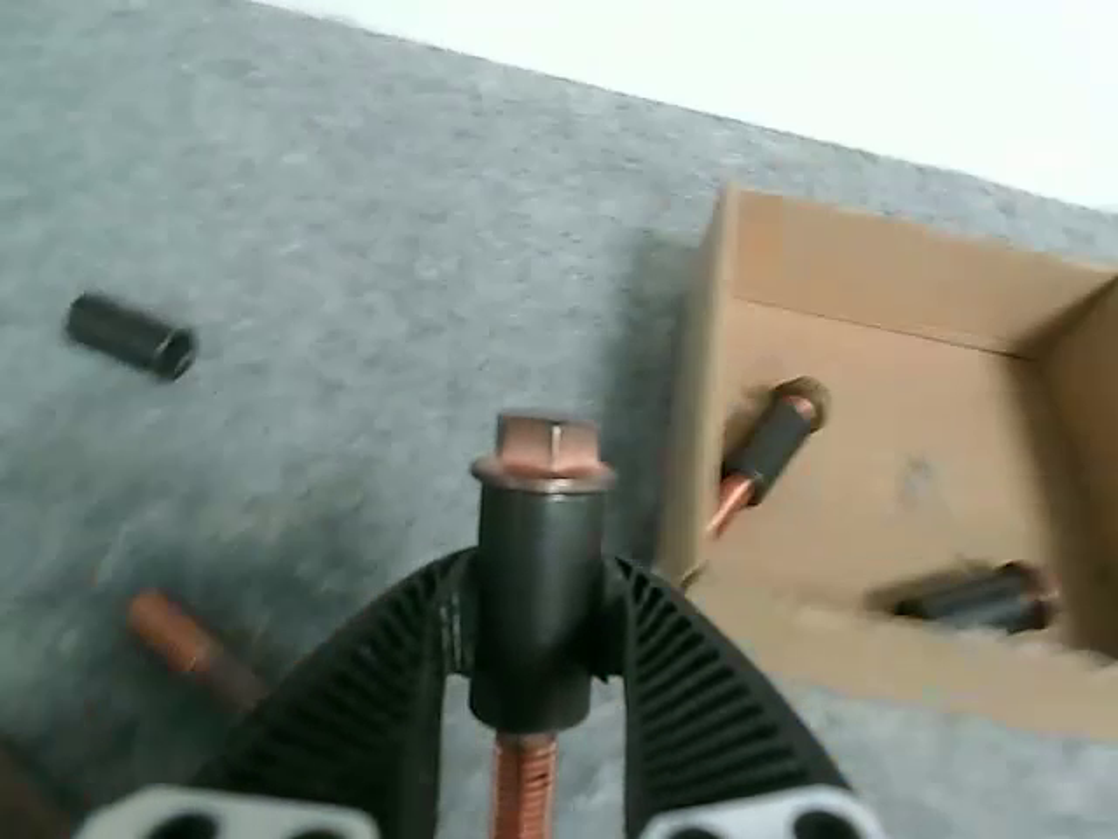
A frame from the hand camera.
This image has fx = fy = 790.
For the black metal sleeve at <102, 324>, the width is 1.7cm.
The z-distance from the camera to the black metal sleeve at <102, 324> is 24.2cm.
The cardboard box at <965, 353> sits 31.4cm from the camera.
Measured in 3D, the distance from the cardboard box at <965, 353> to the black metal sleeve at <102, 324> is 30.8cm.
